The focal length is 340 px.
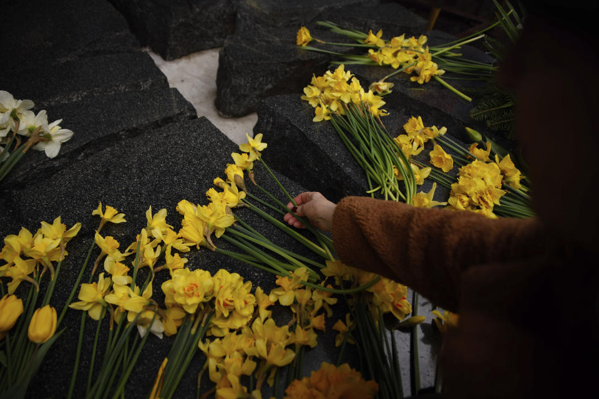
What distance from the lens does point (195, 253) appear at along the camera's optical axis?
1017mm

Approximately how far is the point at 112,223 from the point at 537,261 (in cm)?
108

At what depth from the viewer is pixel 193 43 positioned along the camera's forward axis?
2605 mm

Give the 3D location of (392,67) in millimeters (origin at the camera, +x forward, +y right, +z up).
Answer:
(1917, 522, 742)

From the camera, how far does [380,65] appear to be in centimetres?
196

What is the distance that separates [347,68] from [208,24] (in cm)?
127

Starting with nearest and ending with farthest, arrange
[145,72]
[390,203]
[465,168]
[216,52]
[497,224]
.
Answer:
[497,224] → [390,203] → [465,168] → [145,72] → [216,52]

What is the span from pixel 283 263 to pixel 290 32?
2114 millimetres

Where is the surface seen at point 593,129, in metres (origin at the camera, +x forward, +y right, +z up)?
(0.34, 0.29, 0.07)

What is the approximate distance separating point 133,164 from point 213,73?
1.56 metres

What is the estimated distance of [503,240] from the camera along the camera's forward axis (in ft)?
2.03

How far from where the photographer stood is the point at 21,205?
107 centimetres

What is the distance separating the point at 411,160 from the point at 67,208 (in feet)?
4.05

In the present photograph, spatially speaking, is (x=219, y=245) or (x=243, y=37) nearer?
(x=219, y=245)

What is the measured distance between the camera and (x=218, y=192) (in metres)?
1.20

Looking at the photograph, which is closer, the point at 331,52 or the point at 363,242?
the point at 363,242

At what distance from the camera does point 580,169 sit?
347 millimetres

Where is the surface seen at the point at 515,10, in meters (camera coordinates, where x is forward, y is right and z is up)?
(1.72, 1.09, 0.95)

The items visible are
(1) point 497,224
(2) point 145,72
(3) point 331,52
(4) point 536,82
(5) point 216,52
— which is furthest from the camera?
(5) point 216,52

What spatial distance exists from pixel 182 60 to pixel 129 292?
2.25m

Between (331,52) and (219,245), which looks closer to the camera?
(219,245)

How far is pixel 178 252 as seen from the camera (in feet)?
3.31

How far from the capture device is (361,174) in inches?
53.4
